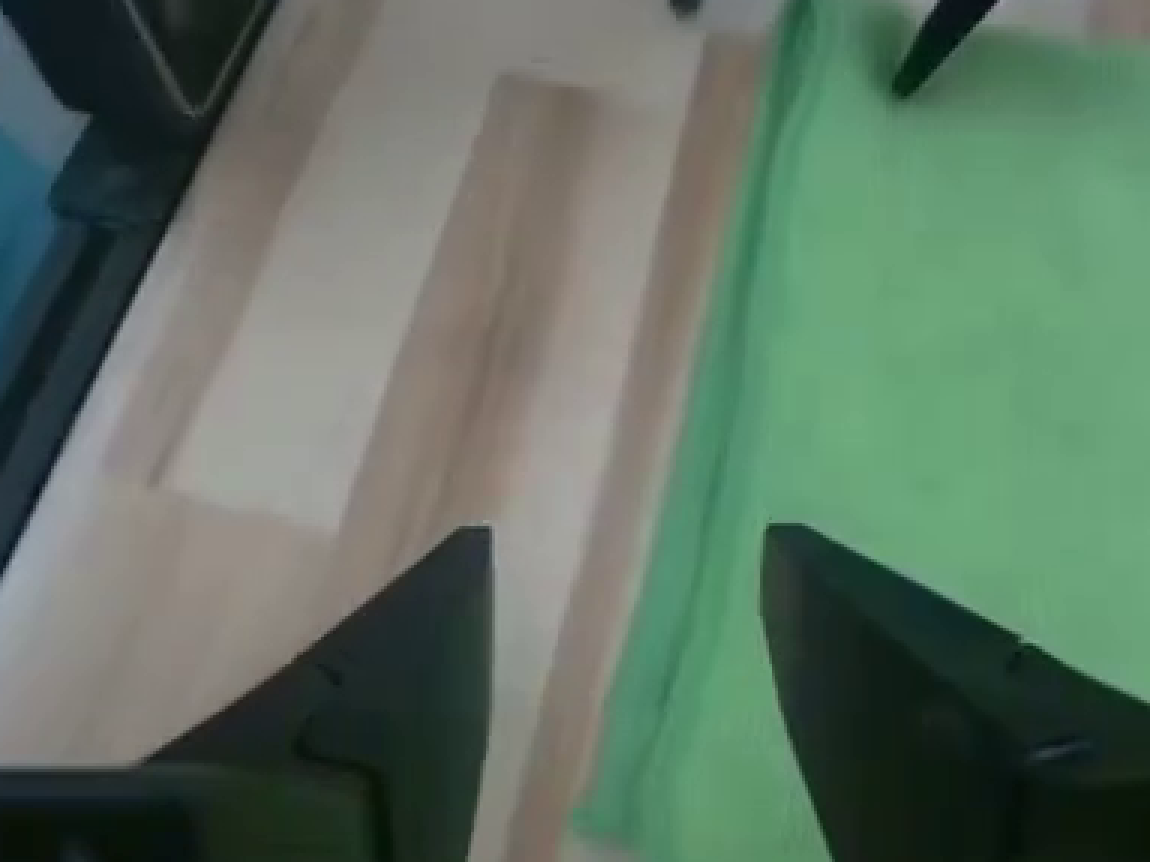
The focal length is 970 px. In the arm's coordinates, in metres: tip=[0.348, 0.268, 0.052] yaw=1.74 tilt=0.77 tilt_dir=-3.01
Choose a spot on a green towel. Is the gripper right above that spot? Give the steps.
Green towel: at (1094, 370)
Going straight down, the gripper lands at: (584, 644)
Error right in the image ≈ 0.102 m
Error up in the image ≈ 0.055 m
Image right, in the arm's axes = (cos(yaw), sin(yaw)) = (cos(1.74), sin(1.74)) = (-0.168, 0.986)
Image up, in the arm's axes = (-sin(yaw), cos(yaw)) = (-0.986, -0.168)
Move = error right · image right + error up · image up = 0.102 · (-0.168, 0.986) + 0.055 · (-0.986, -0.168) = (-0.071, 0.091) m
New position = tip + move = (0.348, 0.268) + (-0.071, 0.091) = (0.277, 0.359) m
Distance to move = √((-0.071)² + 0.091²) = 0.115 m
Lined up (within 0.02 m)? 0.115 ≥ 0.02, so no
